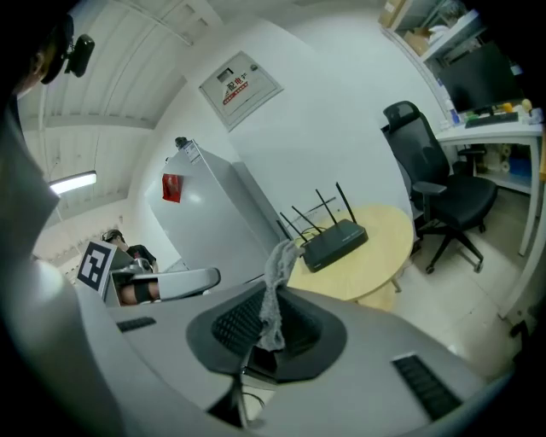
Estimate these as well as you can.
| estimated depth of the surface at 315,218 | 86 centimeters |
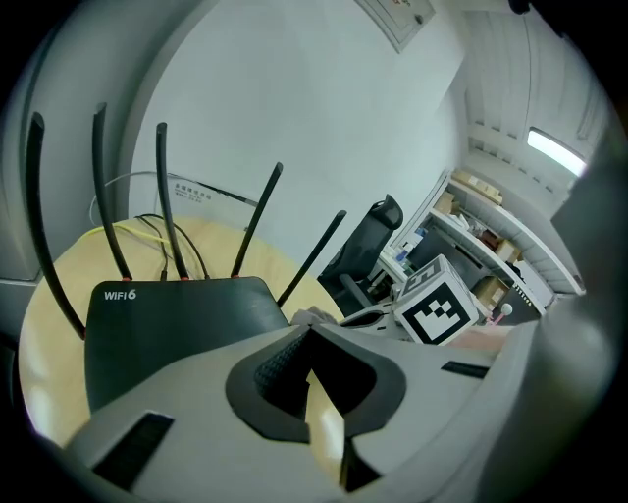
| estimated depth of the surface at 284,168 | 42 centimeters |
